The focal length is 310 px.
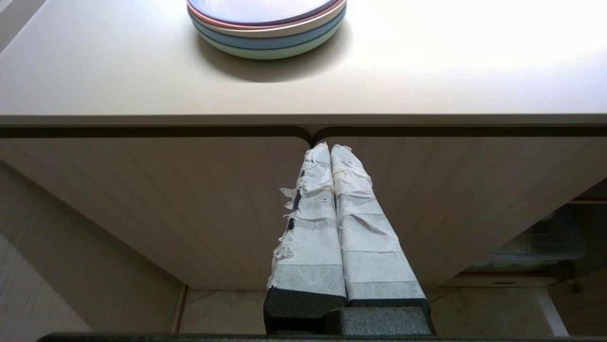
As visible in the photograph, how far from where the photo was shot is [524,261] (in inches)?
31.21

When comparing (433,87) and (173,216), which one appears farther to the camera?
(173,216)

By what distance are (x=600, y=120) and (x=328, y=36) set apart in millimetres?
268

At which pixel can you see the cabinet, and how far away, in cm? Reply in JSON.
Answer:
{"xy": [142, 199], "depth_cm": 43.3}

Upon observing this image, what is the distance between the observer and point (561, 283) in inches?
34.01

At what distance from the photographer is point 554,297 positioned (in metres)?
0.896

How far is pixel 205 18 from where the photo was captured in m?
0.291

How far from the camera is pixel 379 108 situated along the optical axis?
0.930 feet

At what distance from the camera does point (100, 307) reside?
582mm

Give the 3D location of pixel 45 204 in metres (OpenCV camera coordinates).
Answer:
(-0.386, 0.044, 0.457)

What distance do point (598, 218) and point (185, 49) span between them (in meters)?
0.944

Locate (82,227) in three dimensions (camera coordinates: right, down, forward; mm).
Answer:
(-384, 91, 531)

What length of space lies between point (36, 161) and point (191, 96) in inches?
8.68

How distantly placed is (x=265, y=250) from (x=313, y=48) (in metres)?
0.415

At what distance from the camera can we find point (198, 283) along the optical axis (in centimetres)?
88.0

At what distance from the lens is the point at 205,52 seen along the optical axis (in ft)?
1.072

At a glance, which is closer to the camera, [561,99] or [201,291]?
[561,99]

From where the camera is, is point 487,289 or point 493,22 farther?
point 487,289
